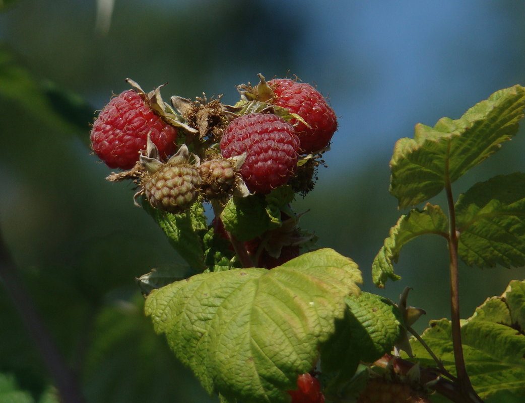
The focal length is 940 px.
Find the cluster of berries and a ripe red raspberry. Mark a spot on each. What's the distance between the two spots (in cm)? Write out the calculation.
Cluster of berries: pixel (222, 158), depth ≈ 19.1 cm
Ripe red raspberry: pixel (129, 131), depth ≈ 19.7 cm
Offset across the image ≈ 2.0 cm
Depth offset = 19.7 - 19.1 = 0.6 cm
Distance = sqrt(offset across the image^2 + depth offset^2) = sqrt(2.0^2 + 0.6^2) = 2.1 cm
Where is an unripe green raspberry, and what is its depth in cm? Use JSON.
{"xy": [173, 187], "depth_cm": 18.3}
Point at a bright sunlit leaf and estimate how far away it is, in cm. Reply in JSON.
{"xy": [405, 236], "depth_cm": 19.8}
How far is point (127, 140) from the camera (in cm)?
19.8
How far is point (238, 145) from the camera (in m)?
0.191
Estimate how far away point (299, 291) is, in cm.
17.5
